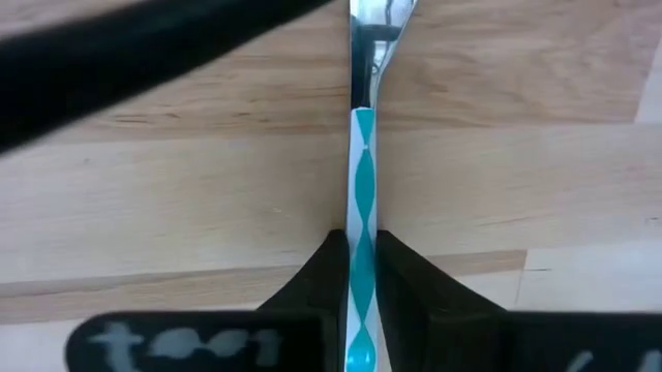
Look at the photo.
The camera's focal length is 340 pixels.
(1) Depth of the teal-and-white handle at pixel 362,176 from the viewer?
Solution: about 8.7 cm
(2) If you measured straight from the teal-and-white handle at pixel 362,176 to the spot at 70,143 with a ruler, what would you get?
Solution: about 7.5 cm
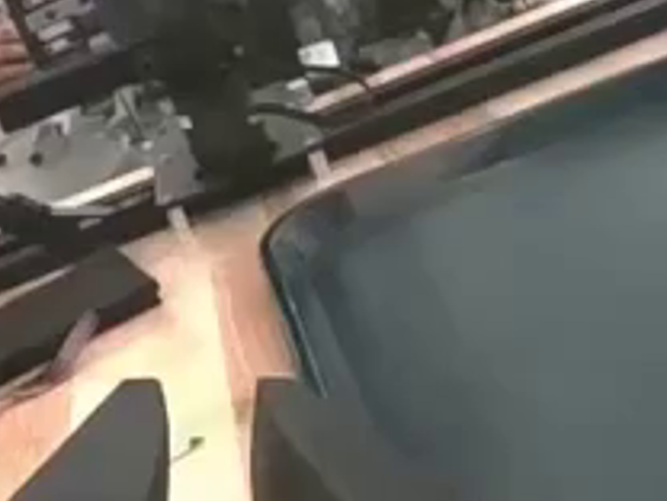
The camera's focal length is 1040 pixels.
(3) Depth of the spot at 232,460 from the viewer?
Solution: about 45.8 cm
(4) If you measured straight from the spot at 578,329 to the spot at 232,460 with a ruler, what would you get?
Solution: about 15.5 cm
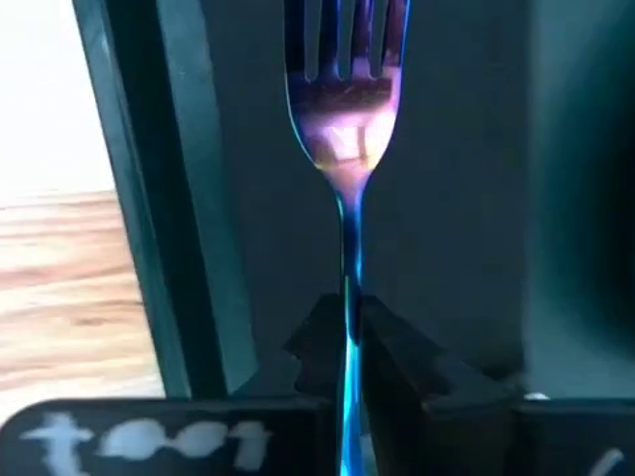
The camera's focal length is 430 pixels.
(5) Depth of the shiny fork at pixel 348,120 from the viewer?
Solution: about 10.0 cm
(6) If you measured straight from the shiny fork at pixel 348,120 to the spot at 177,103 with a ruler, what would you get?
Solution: about 8.0 cm
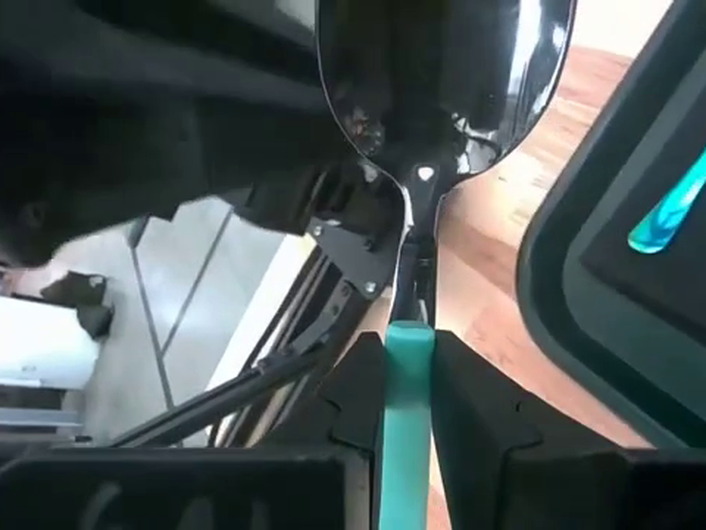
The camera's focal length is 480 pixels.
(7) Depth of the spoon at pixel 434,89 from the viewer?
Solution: about 8.9 cm
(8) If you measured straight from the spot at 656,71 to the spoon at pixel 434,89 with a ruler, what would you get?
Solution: about 25.0 cm
